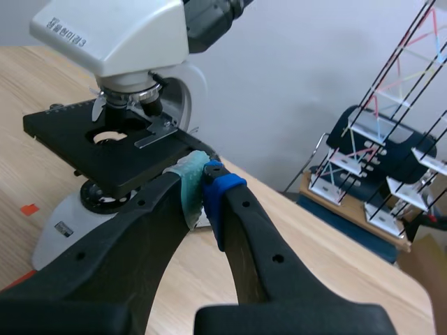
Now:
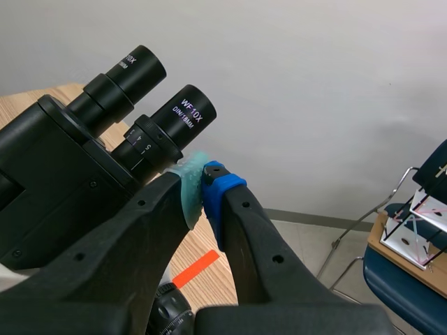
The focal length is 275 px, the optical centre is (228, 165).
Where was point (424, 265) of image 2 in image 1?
[338, 202]
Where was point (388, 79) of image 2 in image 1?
[304, 66]
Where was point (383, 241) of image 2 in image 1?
[310, 188]
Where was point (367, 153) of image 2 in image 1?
[292, 129]
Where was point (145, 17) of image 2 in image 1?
out of view
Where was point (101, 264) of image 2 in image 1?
on the gripper
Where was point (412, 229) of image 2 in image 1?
[329, 180]
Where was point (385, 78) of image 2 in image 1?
[302, 65]
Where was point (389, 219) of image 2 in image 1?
[312, 175]
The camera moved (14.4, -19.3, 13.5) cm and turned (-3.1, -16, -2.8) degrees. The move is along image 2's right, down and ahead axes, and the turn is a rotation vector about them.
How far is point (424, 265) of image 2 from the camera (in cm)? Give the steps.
Match in image 1: (338, 202)
Lens distortion: small
With the camera's turn undone = (338, 202) rotated by (3.1, 16, 2.8) degrees = (438, 200)
Parallax in y = 200 − 265 = -65 px
Pixels from centre = 200 − 165 = 35 px
Depth = (focal length × move down − pixels from centre × move ahead) ÷ parallax = (275 × (-19.3) − 35 × 13.5) ÷ (-65) = (-5307.5 − 472.5) ÷ (-65) = -5780 ÷ (-65) = 88.9 cm
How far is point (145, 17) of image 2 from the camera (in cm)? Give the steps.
Match in image 1: out of view, so can't triangulate
Depth ≈ 85.2 cm
